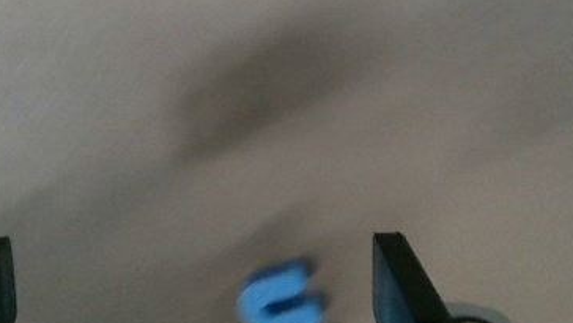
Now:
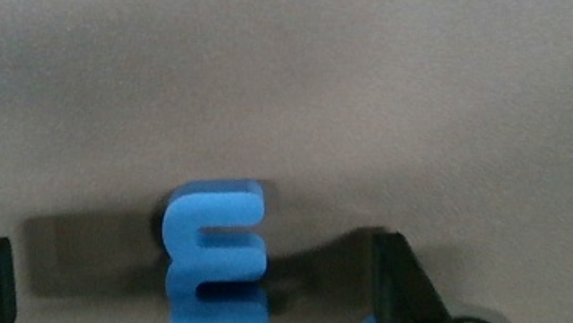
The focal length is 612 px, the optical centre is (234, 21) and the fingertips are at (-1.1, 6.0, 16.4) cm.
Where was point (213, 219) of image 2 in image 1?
[275, 292]
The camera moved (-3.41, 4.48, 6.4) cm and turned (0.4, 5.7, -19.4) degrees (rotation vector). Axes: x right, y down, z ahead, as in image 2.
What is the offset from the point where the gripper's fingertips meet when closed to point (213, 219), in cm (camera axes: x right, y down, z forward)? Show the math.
Match in image 1: (275, 292)
Lens distortion: small
Without the rotation = (275, 292) rotated by (-0.4, -5.7, 19.4) degrees = (121, 287)
Shift in x = 121 - 213 = -92 px
Pixels from centre = 121 - 234 = -113 px
Depth = (focal length × move right - pixels from centre × move ahead) / shift = (612 × (-3.41) - (-113) × 6.4) / (-92) = (-2086.92 - (-723.2)) / (-92) = -1363.72 / (-92) = 14.8 cm
Right of the camera = (x - centre x) × depth / focal length = (213 - 234) × 14.8 / 612 = -0.5 cm
Down from the camera = (y - centre y) × depth / focal length = (219 - 21) × 14.8 / 612 = 4.8 cm
Offset = (right, down, depth) - fingertips = (-0.5, 4.8, 14.8) - (-1.1, 6.0, 16.4) = (0.6, -1.2, -1.6) cm
Is that point where the fingertips would close? maybe
